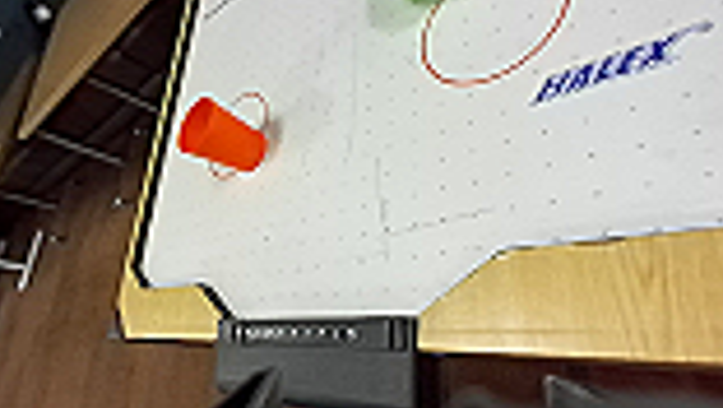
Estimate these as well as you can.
Does the gap between the lens and the orange cup at [224, 136] exceed 90cm? (yes/no) No
what depth is the spot at [405, 11] at Around 41.4cm
Looking at this photo, what's the depth of the spot at [488, 257]? Around 28.7cm
How far away does the spot at [229, 201] sit from the point where this was shot? Around 52.5cm
